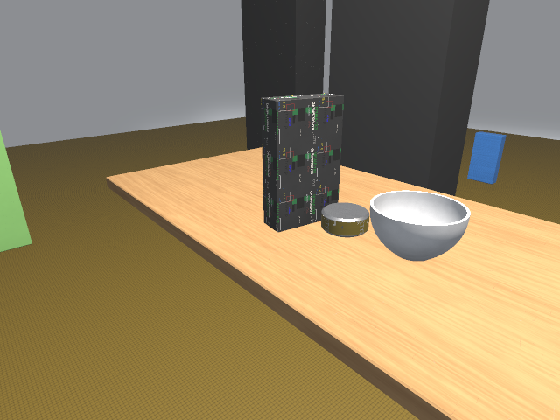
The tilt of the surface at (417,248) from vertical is 25°.
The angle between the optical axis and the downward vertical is 68°.
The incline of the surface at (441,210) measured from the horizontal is 79°.
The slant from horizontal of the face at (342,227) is 90°.
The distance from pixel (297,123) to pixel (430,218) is 271 mm.
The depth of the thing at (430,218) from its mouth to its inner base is 71 mm.
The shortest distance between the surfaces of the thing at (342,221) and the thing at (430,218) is 26 mm.
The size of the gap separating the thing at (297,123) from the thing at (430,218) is 103 mm.
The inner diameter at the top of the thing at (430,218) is 134 mm.
